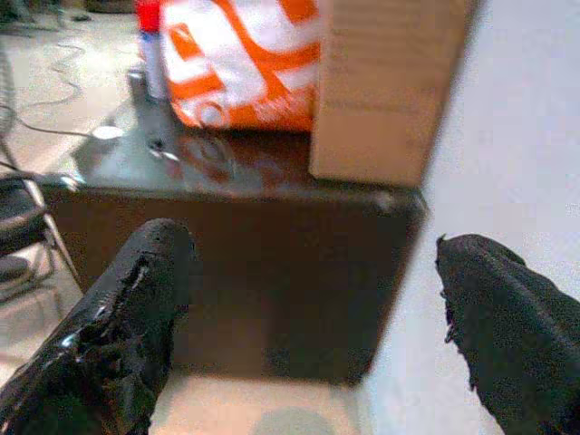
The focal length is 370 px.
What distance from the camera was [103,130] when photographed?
65.6 cm

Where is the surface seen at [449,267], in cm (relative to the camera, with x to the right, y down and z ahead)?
(4.3, 1.4, 9.5)

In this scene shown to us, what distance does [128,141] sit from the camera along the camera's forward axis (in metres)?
0.627

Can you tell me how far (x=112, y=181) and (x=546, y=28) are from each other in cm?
53.5

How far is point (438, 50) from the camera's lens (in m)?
0.440

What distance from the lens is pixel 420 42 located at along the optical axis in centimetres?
43.6

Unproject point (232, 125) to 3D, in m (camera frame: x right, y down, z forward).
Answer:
(-0.100, -0.161, 0.664)

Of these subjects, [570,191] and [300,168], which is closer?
[570,191]

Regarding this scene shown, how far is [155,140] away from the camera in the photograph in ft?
2.068

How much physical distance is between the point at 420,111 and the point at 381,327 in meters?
0.420

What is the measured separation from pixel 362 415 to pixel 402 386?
248 mm

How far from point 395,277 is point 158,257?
1.904 ft

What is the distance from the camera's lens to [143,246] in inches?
3.10

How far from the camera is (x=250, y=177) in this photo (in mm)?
553

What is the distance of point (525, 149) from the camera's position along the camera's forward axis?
0.326m

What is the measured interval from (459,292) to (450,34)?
0.440 m

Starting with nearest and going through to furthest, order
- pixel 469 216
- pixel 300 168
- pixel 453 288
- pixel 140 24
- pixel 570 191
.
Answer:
pixel 453 288 → pixel 570 191 → pixel 469 216 → pixel 300 168 → pixel 140 24

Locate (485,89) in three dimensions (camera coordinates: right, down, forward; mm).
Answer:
(217, -137, 395)

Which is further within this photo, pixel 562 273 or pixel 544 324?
pixel 562 273

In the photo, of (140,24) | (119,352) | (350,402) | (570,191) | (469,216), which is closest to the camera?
(119,352)

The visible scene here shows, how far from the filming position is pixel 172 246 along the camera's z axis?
84mm

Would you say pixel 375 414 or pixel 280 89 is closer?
pixel 280 89

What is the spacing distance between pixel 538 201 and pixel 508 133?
8.0cm
